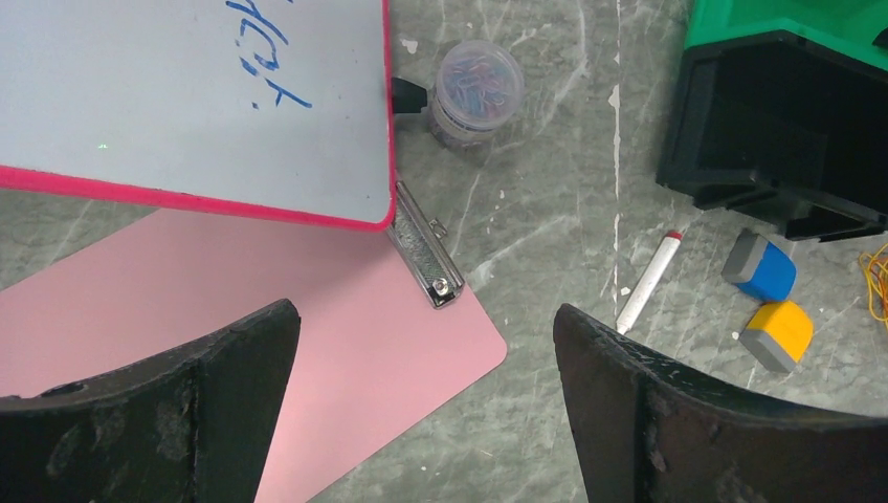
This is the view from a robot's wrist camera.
Fill the blank with left or right so the sentence is correct for the camera view: 'The gripper is not to the ___ of the white marker @ (670, 243).'
right

If the robot shifts sideways to the camera's right, does it go toward or away from the white marker @ (670, 243)?
toward

